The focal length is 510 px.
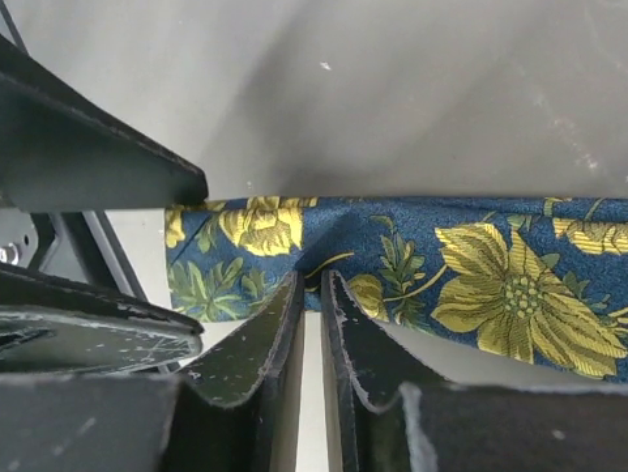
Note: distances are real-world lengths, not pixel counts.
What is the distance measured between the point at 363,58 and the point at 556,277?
0.081 meters

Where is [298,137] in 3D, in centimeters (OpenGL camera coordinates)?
(-0.5, 3.2, -16.7)

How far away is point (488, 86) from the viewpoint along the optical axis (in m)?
0.124

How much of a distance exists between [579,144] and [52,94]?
0.434 feet

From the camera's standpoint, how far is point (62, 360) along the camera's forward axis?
4.89 inches

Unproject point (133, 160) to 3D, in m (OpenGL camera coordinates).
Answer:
(-0.053, 0.022, -0.151)

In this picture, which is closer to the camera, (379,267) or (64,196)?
(379,267)

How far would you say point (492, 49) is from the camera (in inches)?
4.82

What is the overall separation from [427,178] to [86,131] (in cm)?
9.5

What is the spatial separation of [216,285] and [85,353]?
0.141ft

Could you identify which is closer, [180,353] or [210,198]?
[180,353]

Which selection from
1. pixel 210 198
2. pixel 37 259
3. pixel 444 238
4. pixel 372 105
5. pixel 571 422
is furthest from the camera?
pixel 37 259

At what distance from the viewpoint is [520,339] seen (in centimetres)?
11.7

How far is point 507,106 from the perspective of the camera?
0.401 ft

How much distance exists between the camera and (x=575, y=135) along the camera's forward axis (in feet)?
0.373

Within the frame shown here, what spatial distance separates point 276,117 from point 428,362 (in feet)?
0.303

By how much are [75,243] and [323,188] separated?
0.177 m

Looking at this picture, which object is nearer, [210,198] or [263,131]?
[263,131]

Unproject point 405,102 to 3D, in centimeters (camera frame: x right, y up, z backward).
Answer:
(2.5, 3.7, -14.0)

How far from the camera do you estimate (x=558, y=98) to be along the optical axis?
0.115 meters

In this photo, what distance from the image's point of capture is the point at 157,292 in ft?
0.770

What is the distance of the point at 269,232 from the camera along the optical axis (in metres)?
0.146

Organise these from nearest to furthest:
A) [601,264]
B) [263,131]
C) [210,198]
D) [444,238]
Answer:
[601,264], [444,238], [263,131], [210,198]
